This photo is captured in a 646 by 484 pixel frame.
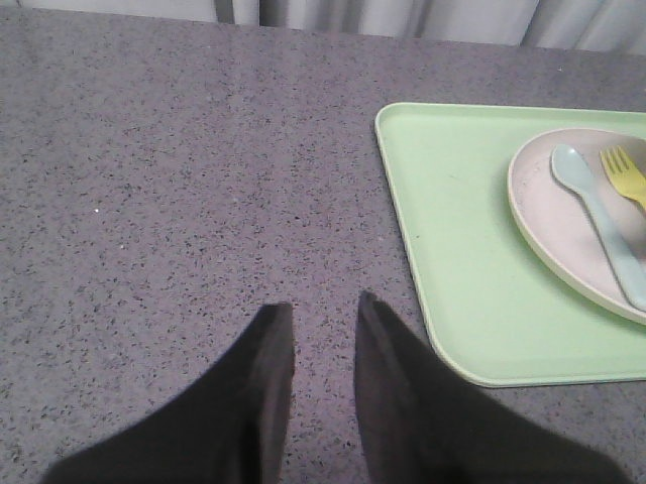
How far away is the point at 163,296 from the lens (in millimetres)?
308

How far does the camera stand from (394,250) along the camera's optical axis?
35.6 centimetres

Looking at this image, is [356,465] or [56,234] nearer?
[356,465]

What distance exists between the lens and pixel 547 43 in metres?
0.596

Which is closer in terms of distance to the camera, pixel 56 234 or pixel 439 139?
pixel 56 234

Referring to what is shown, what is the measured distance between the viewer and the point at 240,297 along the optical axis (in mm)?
314

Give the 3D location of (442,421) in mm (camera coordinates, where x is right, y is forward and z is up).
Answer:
(16, 68, -28)

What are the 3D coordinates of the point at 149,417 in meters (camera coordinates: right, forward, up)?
(-0.024, 0.070, -0.028)

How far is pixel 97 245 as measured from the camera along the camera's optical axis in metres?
0.327

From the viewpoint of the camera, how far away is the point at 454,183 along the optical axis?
16.09 inches

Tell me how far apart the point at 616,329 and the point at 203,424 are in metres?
0.342

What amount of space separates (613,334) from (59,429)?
0.335 m

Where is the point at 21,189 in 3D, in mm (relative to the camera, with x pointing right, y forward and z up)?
(-212, 350, 21)

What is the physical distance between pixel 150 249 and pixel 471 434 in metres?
0.297

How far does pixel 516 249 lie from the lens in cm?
36.9

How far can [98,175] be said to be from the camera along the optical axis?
1.203 feet

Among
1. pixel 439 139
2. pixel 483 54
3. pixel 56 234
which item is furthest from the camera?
pixel 483 54

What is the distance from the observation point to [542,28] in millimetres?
585

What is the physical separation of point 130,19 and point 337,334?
0.402 meters

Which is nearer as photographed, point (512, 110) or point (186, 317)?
point (186, 317)

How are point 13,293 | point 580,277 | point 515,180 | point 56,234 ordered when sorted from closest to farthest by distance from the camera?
point 13,293
point 56,234
point 580,277
point 515,180

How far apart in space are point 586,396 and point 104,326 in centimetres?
29.0

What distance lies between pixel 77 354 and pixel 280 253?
135 millimetres
